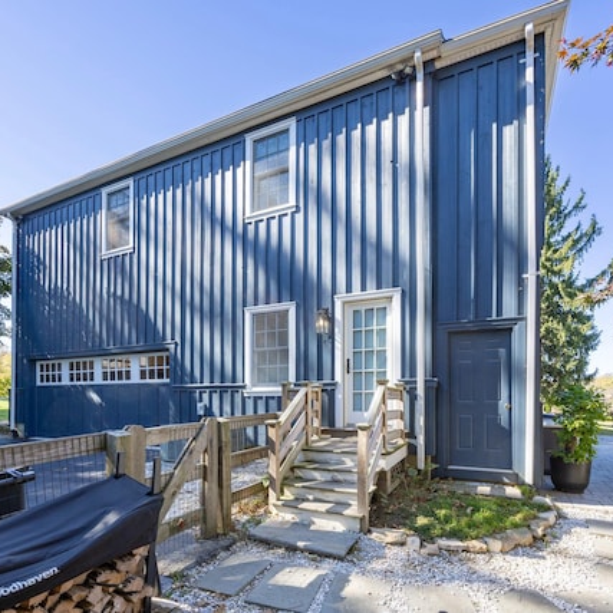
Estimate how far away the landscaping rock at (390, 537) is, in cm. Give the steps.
Endpoints: (369, 535), (407, 538)
True size ~ 34.9 cm
Size in pixels = sqrt((407 - 369)**2 + (538 - 535)**2) = 38 px
Focal length ~ 420 px
Depth = focal length * true size / size in pixels = 420 * 34.9 / 38 = 385.7 cm
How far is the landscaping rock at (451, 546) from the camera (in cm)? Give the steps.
Endpoints: (436, 544), (466, 547)
True size ~ 25.9 cm
Size in pixels = sqrt((466 - 436)**2 + (547 - 544)**2) = 30 px
Depth = focal length * true size / size in pixels = 420 * 25.9 / 30 = 362.6 cm
